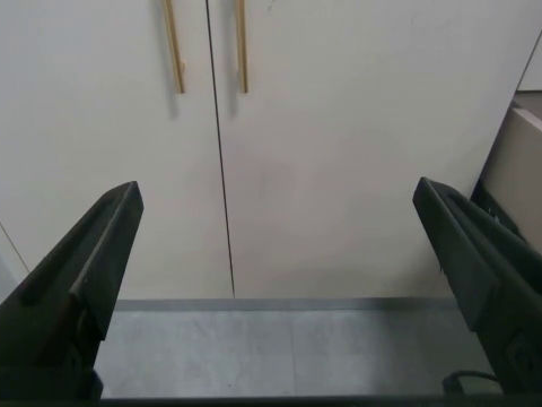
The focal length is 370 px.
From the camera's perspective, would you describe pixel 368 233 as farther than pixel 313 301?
No

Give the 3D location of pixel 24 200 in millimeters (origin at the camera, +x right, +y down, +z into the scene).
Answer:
(-402, -5, 580)

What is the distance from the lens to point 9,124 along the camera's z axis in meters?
0.497

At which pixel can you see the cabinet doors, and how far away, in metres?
(346,170), 0.582 metres

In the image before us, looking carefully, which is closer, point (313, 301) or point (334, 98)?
point (334, 98)

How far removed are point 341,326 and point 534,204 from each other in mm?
481

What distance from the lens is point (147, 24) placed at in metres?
0.432

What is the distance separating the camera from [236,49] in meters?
0.460

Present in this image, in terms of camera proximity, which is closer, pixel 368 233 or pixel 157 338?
pixel 368 233

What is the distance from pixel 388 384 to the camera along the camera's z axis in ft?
2.488

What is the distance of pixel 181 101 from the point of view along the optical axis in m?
0.497

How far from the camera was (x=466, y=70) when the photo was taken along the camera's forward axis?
1.616 ft

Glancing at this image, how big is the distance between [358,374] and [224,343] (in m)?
0.294

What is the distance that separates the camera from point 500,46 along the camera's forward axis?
1.563 feet

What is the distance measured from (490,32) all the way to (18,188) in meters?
0.701

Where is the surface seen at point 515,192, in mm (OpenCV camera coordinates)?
(356, -16, 552)

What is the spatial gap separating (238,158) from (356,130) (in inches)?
6.95

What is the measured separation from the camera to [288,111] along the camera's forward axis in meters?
0.515
